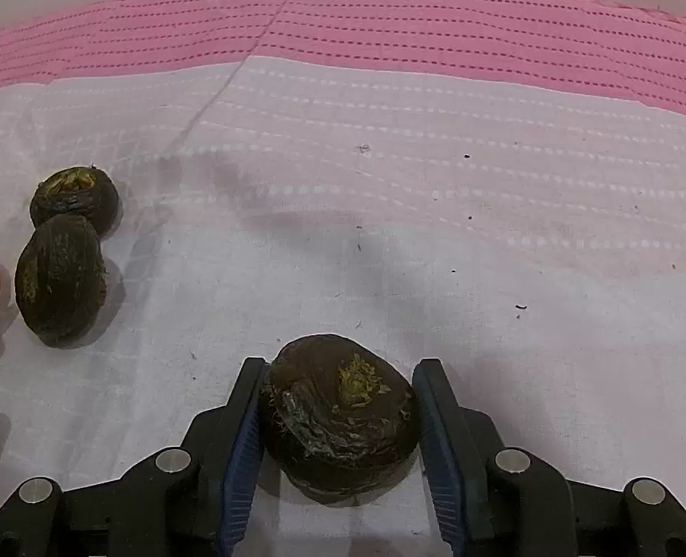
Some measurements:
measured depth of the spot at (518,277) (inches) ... 5.9
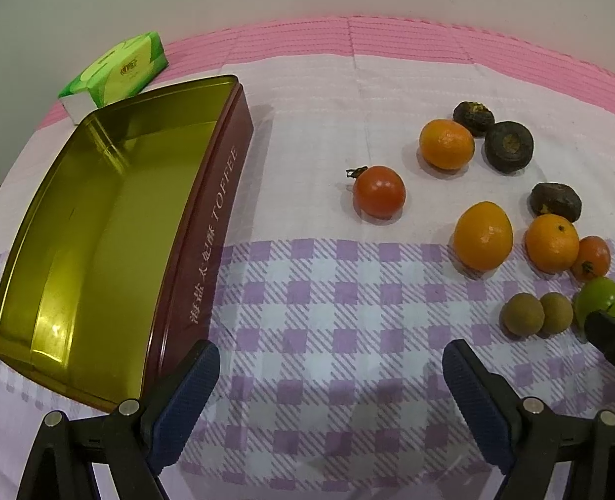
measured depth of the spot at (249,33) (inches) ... 14.1
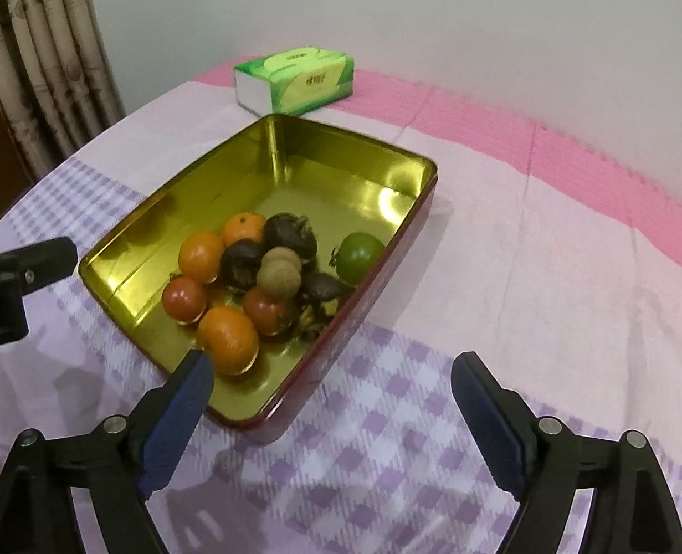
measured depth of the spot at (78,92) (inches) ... 29.3
